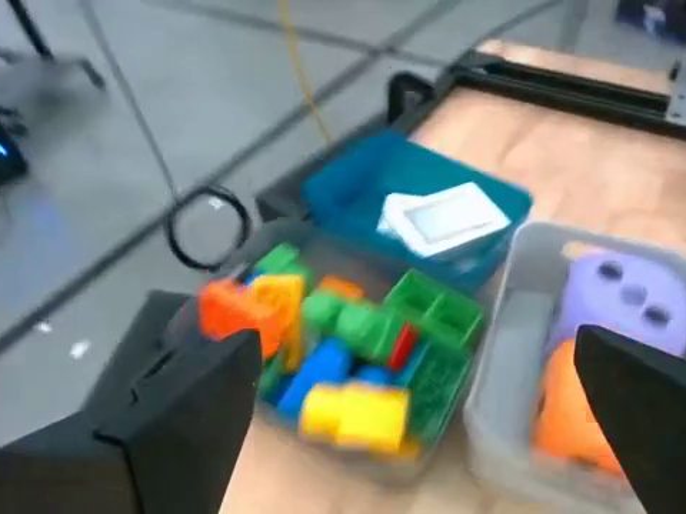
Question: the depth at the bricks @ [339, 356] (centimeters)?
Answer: Around 30.0 centimeters.

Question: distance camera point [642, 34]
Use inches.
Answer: Around 102.9 inches.

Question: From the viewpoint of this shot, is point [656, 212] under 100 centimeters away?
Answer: Yes.

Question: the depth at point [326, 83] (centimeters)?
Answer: Around 255.7 centimeters.

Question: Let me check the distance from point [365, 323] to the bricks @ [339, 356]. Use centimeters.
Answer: Around 2.7 centimeters.

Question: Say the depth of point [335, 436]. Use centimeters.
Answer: Around 27.1 centimeters.

